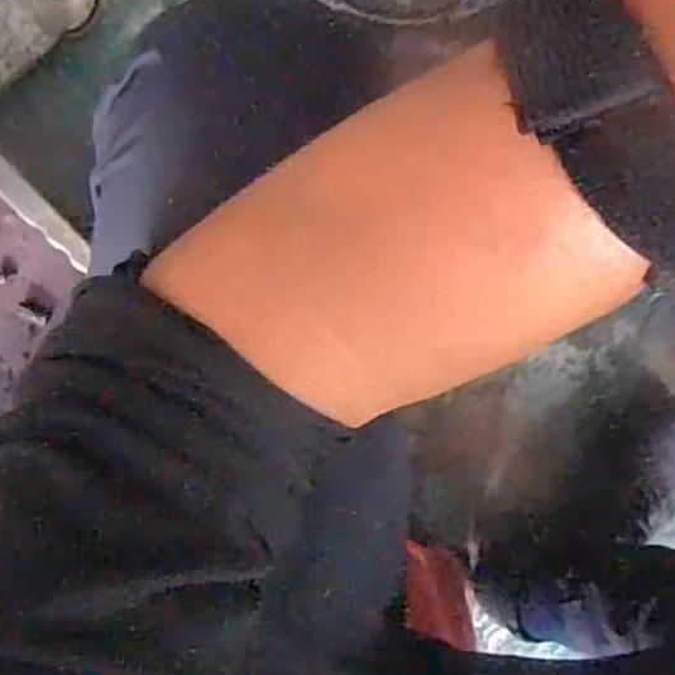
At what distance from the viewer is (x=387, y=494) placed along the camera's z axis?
2.267 ft

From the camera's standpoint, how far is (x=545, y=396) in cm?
71.4

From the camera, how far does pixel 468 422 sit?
0.71m

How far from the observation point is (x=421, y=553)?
699mm

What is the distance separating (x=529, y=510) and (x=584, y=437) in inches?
3.22

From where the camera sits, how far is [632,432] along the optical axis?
71.3 cm

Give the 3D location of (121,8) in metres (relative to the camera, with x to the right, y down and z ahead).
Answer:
(-0.184, -0.279, 0.614)

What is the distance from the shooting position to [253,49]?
0.23 m

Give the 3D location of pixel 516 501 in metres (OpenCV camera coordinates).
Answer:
(0.157, 0.146, 0.717)

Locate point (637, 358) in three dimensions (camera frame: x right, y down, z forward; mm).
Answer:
(259, 16, 705)

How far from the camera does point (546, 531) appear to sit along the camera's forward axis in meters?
0.72

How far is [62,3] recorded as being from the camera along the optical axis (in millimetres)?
598

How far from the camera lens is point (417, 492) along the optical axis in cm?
70.0

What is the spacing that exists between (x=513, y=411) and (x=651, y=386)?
0.12 metres
